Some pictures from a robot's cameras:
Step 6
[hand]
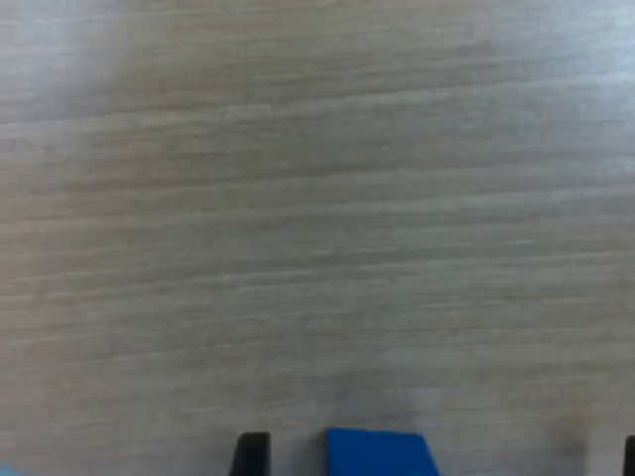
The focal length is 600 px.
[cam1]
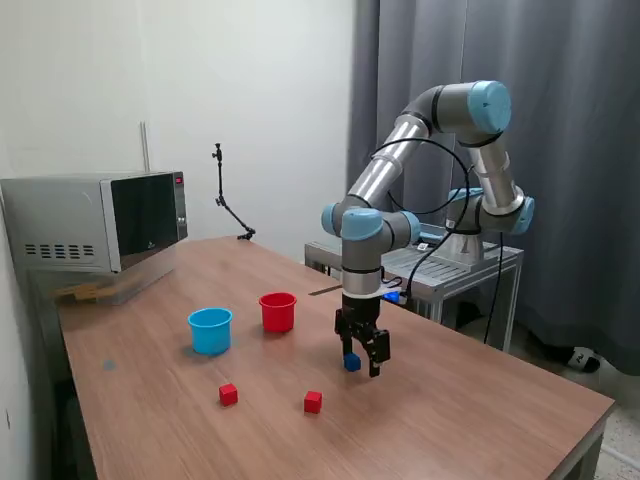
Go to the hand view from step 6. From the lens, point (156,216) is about 15.2 centimeters away.
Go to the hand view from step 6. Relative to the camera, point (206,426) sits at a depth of 15.9 centimeters.
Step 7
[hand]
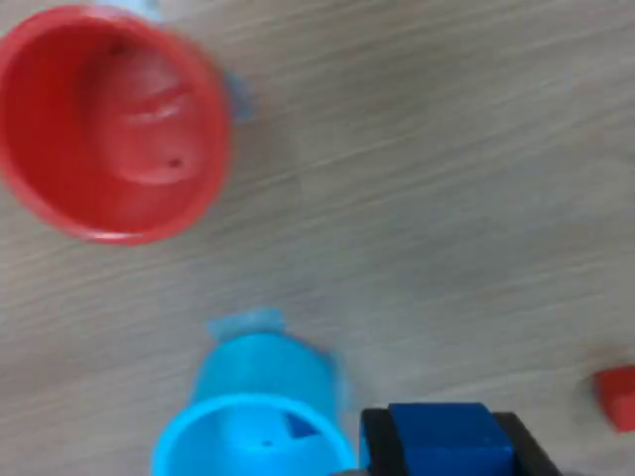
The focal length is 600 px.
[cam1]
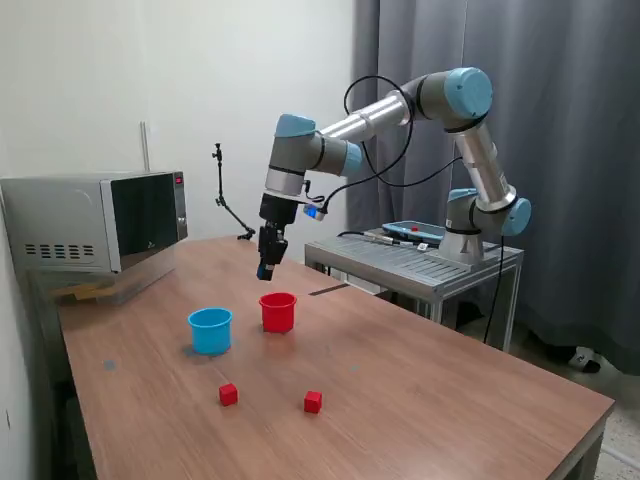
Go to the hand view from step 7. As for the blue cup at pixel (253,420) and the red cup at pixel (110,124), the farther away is the blue cup.
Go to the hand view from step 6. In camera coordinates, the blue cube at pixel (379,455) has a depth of 14.6 centimeters.
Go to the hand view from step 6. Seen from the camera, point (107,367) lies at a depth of 15.7 centimeters.
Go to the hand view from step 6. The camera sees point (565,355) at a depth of 15.9 centimeters.
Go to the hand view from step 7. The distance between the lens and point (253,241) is 33.4 centimeters.
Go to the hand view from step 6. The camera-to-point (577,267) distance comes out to 15.7 centimeters.
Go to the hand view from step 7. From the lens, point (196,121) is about 30.6 centimeters away.
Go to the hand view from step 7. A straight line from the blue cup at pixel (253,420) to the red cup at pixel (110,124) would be 19.0 centimeters long.
